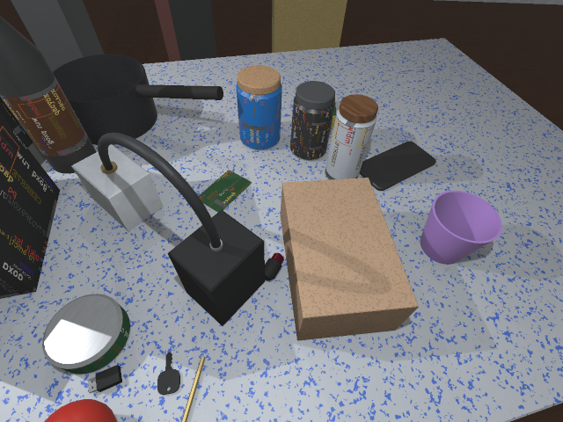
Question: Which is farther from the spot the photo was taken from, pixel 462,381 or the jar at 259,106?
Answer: The jar at 259,106 is more distant.

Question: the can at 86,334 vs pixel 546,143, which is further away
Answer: Pixel 546,143, it's more distant.

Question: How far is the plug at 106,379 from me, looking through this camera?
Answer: It's about 0.351 m away.

